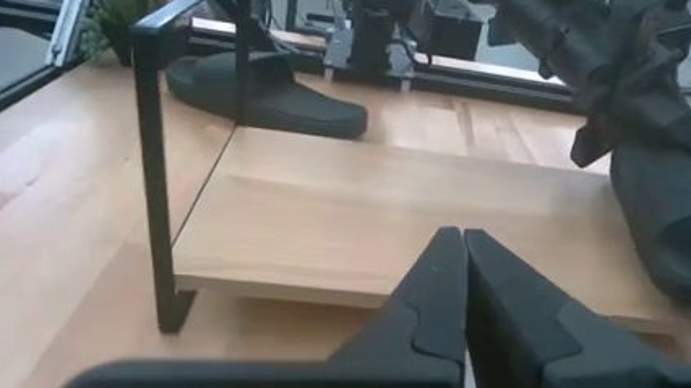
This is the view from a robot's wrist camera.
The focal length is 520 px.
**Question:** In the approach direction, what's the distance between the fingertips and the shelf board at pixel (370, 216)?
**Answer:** 0.239 metres

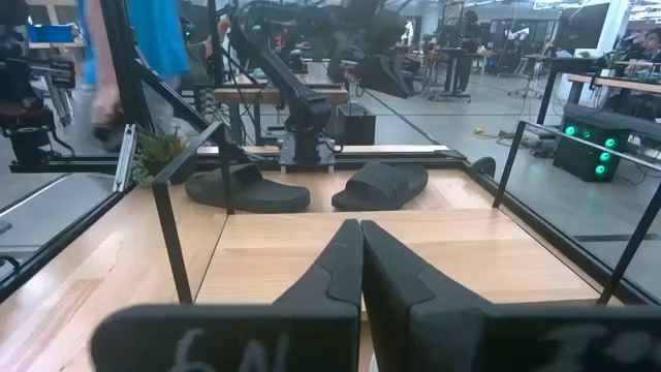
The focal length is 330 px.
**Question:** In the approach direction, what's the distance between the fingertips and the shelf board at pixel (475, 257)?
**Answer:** 0.239 metres

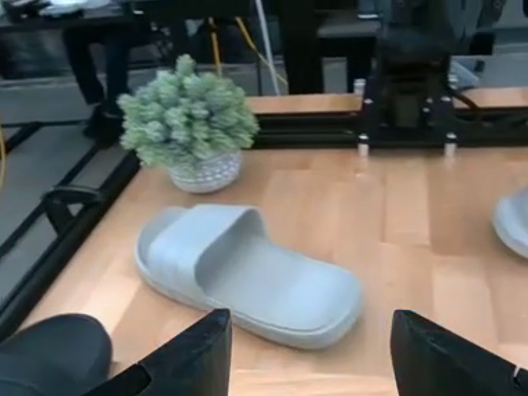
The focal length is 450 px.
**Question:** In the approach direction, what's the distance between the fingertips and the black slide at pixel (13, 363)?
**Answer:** 0.140 metres

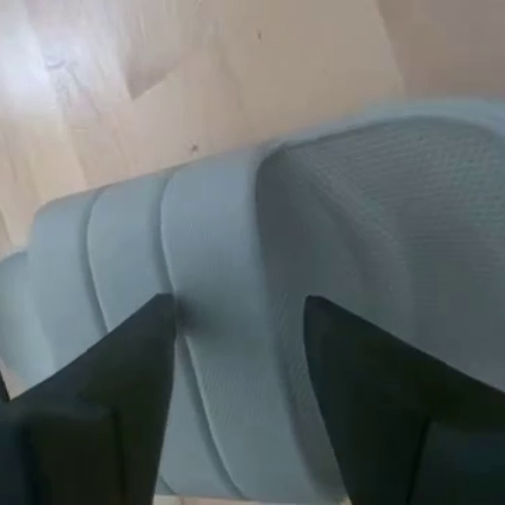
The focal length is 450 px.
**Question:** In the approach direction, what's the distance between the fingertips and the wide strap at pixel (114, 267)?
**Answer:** 0.011 metres

